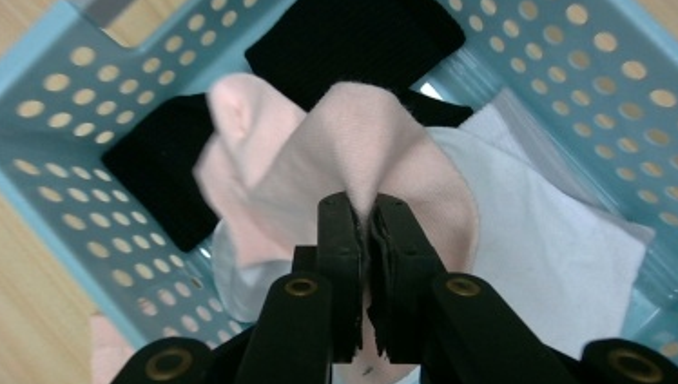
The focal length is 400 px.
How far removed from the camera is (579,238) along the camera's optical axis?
197mm

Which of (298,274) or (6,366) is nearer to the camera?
(298,274)

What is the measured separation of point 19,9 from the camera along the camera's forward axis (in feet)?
0.753

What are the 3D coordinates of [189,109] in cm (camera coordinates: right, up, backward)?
(-8.0, 4.4, -20.9)

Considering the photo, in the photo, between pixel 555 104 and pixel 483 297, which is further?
pixel 555 104

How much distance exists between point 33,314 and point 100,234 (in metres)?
0.111

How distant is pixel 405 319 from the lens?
78 millimetres

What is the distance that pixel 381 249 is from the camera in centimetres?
8.5

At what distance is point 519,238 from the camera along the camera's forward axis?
7.54 inches

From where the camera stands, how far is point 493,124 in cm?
20.5

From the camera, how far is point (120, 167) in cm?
20.9

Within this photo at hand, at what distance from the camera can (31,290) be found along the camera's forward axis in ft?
0.718

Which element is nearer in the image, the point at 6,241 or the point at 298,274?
the point at 298,274

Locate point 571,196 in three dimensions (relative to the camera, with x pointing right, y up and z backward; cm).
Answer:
(12.1, -0.2, -20.8)

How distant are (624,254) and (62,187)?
0.850 ft

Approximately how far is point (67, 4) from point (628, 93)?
0.719ft

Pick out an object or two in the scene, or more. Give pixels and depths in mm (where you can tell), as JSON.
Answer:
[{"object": "light blue perforated basket", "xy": [53, 102], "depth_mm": 161}, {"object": "white cloth", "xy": [542, 229], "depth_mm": 196}, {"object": "pink sock", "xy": [305, 156]}]

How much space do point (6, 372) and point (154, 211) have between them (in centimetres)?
13.2
